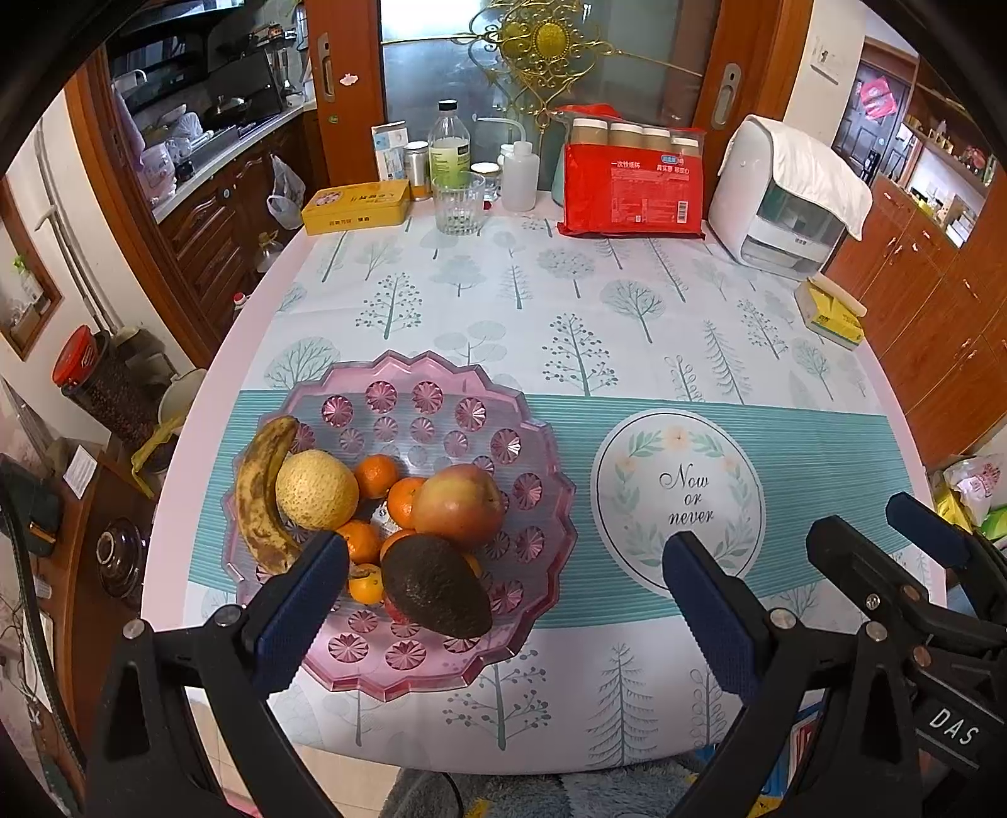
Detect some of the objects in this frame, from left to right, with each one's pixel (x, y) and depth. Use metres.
1. brown spotted banana: [259, 523]; 0.241 m
2. yellow round citrus fruit: [314, 489]; 0.250 m
3. yellow round citrus fruit: [362, 540]; 0.281 m
4. yellow round citrus fruit: [365, 584]; 0.258 m
5. yellow round citrus fruit: [375, 475]; 0.307 m
6. yellow cardboard box: [386, 202]; 0.540 m
7. dark avocado: [424, 577]; 0.214 m
8. pink glass fruit bowl: [429, 413]; 0.345 m
9. white squeeze bottle: [449, 140]; 0.521 m
10. clear drinking glass: [459, 209]; 0.541 m
11. red apple: [462, 504]; 0.258 m
12. white squeeze bottle: [520, 170]; 0.551 m
13. red plastic package: [610, 190]; 0.509 m

